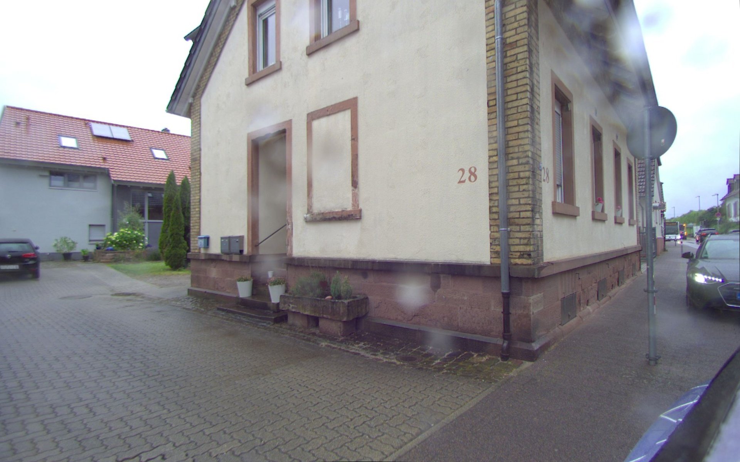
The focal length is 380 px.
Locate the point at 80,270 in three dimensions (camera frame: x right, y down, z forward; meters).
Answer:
(-12.40, 1.86, 16.69)

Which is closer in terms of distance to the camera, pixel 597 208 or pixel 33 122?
pixel 597 208

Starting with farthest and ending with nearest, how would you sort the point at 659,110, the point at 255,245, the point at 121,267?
the point at 121,267 → the point at 255,245 → the point at 659,110

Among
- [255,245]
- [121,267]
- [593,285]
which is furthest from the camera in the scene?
[121,267]

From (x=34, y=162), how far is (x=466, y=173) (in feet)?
89.0

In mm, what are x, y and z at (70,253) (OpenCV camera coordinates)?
(-17562, 1531, 22793)

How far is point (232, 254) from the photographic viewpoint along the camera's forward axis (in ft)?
29.8

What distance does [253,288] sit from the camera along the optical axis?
860cm

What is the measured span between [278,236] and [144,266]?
497 inches

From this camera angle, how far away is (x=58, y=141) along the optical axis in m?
24.9

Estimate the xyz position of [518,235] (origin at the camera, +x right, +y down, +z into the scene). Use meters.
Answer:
(1.91, 0.10, 4.74)

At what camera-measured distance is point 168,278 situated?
1457cm

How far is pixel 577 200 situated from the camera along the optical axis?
6.52m

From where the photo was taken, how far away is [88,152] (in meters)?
25.3

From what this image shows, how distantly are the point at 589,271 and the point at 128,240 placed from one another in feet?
75.7

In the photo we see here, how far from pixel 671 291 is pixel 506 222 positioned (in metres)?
7.66

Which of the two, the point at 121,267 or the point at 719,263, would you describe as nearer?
the point at 719,263

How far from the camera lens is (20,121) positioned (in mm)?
24948

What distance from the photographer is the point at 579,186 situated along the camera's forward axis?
6.77m

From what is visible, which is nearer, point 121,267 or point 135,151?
point 121,267

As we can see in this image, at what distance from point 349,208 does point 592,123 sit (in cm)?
513

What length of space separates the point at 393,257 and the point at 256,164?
176 inches

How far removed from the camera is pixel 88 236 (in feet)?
80.7
